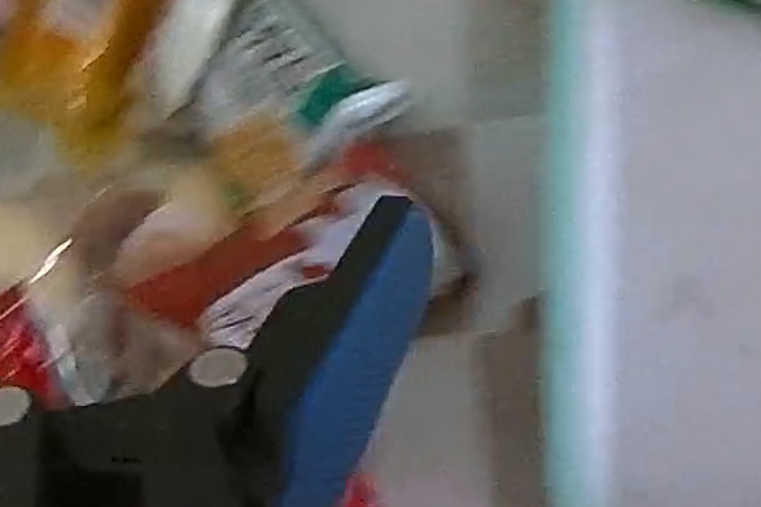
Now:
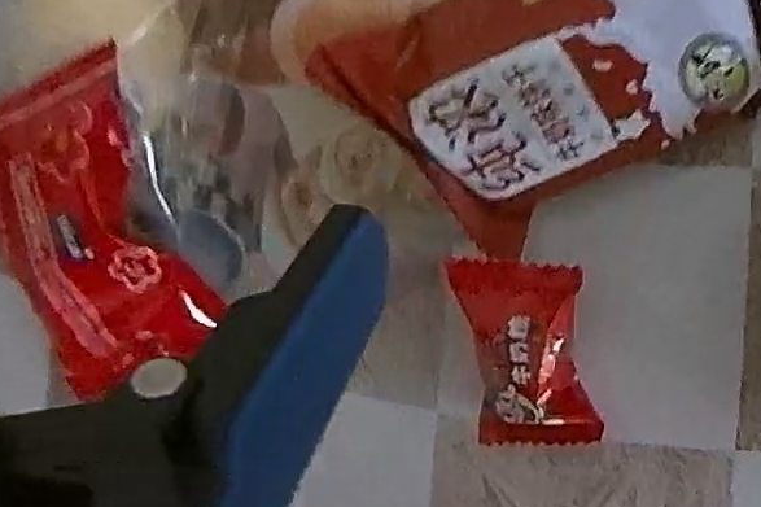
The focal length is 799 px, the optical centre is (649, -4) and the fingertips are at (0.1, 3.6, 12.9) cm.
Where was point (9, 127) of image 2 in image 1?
out of view
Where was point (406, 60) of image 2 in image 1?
[200, 284]
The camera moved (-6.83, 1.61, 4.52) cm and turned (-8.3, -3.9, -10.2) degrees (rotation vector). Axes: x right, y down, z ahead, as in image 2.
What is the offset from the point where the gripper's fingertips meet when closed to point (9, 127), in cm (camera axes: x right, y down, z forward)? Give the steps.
In image 1: out of view, so can't triangulate
Depth by eye ~ 15.1 cm
Right of the camera ~ -16.1 cm
Down from the camera ~ 3.3 cm
Offset = (right, down, depth) - fingertips = (-16.1, 3.3, 15.1) - (0.1, 3.6, 12.9) = (-16.2, -0.3, 2.2) cm
Would closing now pinch that exact spot? no
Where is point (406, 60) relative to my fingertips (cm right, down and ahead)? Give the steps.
In image 1: (200, 284)
Lens distortion: too large to triangulate
Depth by eye ~ 14.6 cm
Right of the camera ~ -4.6 cm
Down from the camera ~ 1.2 cm
Offset = (right, down, depth) - fingertips = (-4.6, 1.2, 14.6) - (0.1, 3.6, 12.9) = (-4.7, -2.4, 1.7) cm
Would closing now pinch that exact spot? no
